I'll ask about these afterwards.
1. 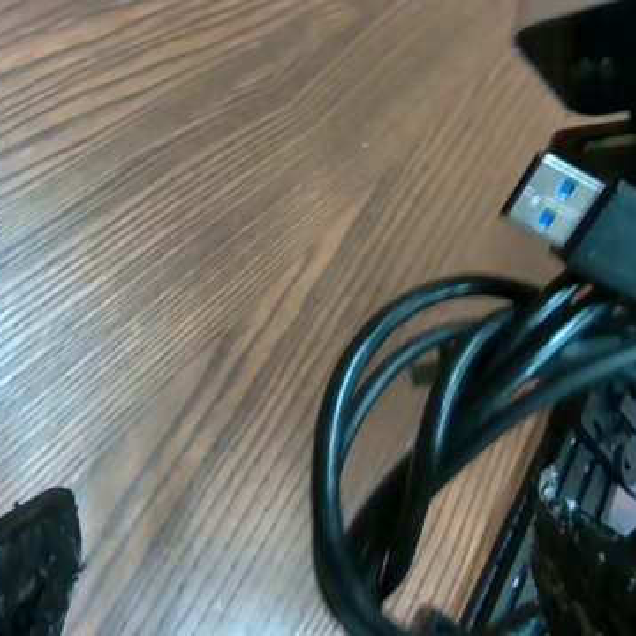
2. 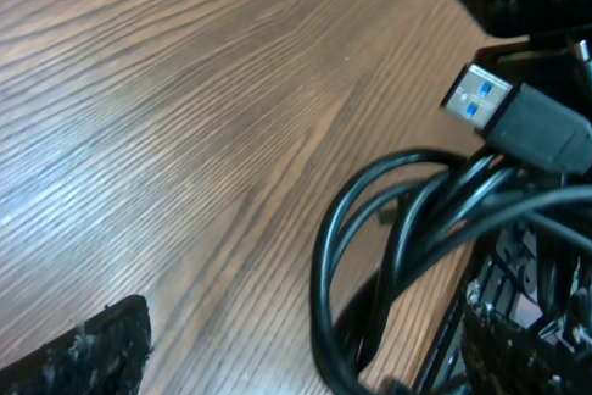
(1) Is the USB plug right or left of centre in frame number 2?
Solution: Right
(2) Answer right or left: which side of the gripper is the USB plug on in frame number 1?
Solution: Right
